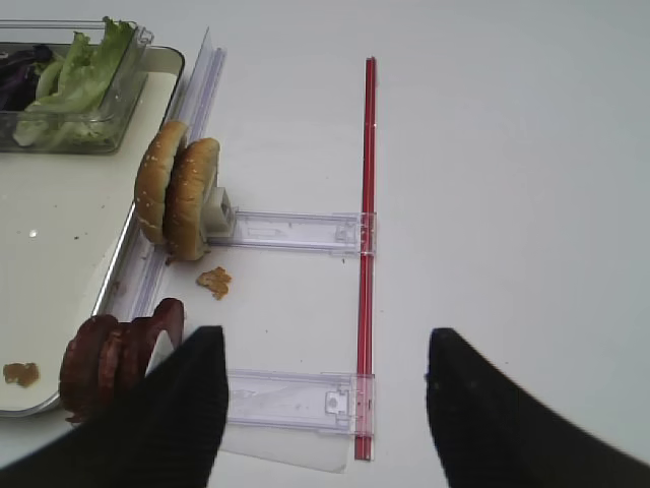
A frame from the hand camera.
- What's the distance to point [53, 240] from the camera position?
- 0.386 m
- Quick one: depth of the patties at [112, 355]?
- 0.265 m
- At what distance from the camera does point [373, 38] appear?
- 0.540 m
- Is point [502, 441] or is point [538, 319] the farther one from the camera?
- Point [538, 319]
